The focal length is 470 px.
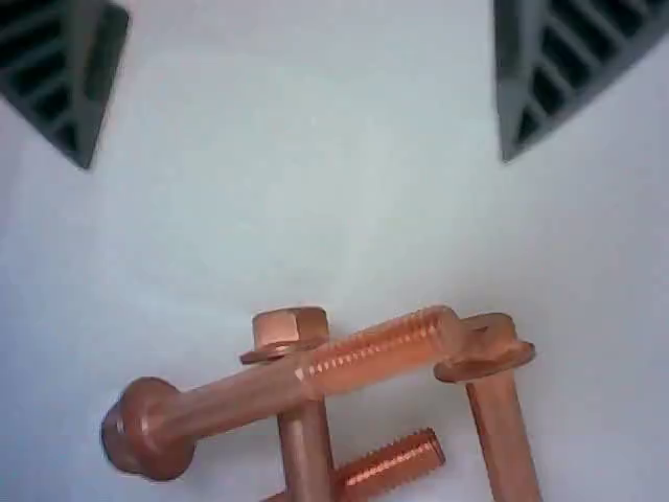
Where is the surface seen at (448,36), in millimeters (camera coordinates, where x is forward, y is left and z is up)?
(214, -52, 97)

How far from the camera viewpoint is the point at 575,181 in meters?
0.209

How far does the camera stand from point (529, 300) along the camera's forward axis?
206 mm

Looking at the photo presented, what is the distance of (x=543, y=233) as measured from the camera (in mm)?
208

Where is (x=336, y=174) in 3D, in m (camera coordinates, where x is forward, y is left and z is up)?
(0.213, -0.001, 0.035)

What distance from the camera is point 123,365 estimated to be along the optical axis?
0.698ft

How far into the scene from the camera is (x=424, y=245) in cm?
21.0

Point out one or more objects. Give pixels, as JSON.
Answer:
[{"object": "bolts", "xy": [315, 371]}]

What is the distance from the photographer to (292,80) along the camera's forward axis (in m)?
0.216

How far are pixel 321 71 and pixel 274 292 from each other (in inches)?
4.05

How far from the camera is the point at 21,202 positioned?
0.219 metres

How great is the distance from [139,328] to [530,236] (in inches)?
7.04

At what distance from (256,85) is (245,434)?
0.157 meters

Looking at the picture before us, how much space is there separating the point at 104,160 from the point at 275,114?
8.2cm

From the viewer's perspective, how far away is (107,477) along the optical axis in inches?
8.27
